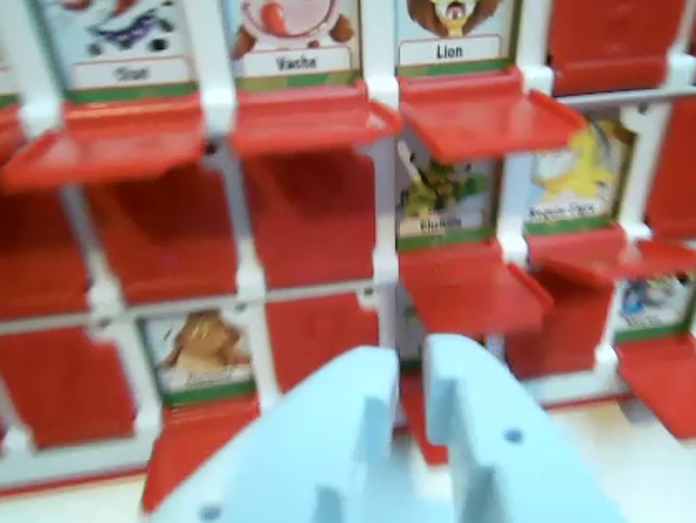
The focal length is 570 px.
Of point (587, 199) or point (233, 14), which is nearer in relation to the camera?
point (233, 14)

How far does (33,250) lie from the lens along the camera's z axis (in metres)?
0.119

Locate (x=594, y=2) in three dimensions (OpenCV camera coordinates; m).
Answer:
(0.046, -0.048, 0.110)

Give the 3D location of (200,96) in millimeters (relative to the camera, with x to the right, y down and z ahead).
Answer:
(-27, -30, 109)

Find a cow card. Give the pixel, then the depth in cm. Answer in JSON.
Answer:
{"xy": [293, 0], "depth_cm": 10.8}

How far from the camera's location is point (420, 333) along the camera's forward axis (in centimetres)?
15.1

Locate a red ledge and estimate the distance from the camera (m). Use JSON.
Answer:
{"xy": [475, 290], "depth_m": 0.121}

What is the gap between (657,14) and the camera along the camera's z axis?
0.112 m

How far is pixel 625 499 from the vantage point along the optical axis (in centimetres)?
16.8

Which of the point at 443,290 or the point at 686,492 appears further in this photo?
the point at 686,492

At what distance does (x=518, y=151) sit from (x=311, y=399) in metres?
0.051

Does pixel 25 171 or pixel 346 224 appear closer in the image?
pixel 25 171

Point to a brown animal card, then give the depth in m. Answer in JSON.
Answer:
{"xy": [199, 351], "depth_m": 0.146}

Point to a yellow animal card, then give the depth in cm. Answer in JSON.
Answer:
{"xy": [579, 174], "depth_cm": 13.6}

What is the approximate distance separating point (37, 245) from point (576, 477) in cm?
10.8

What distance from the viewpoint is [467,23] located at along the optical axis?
0.114 metres

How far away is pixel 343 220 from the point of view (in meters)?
0.126

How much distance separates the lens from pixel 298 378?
148 millimetres

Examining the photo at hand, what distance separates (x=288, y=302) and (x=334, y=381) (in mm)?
44

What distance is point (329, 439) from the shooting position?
0.080 metres

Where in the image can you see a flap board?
[220, 116]

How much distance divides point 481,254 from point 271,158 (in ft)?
0.174
